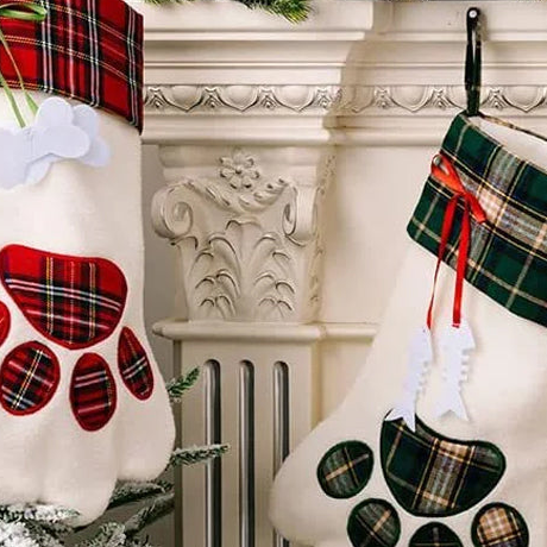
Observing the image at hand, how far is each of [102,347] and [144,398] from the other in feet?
0.23

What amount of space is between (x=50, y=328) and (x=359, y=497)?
408mm

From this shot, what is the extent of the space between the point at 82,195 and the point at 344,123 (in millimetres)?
374

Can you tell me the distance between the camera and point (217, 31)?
126 cm

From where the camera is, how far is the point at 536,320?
1227mm

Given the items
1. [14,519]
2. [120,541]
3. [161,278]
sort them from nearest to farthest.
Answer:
[14,519], [120,541], [161,278]

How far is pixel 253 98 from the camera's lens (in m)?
1.29

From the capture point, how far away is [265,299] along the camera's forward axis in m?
1.34

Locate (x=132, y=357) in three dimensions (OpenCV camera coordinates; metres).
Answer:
(-0.11, 0.07, 1.10)

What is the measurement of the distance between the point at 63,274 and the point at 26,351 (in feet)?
0.21

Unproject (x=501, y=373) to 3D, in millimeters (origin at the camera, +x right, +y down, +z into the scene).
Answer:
(203, 90, 1243)

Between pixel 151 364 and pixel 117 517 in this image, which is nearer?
pixel 151 364

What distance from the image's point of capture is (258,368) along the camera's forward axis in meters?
1.36

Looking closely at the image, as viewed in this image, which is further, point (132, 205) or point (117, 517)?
point (117, 517)

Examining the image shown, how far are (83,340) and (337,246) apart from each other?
40 centimetres

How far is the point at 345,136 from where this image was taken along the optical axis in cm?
134

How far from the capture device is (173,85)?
1.30 meters

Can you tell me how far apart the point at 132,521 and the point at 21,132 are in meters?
0.41

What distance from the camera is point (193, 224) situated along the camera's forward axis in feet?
4.38

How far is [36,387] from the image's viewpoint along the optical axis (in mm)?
1016

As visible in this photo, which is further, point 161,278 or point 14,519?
point 161,278

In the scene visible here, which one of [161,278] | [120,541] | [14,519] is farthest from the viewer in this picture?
[161,278]

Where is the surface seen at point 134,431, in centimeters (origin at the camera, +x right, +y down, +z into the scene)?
(-11, 12, 110)
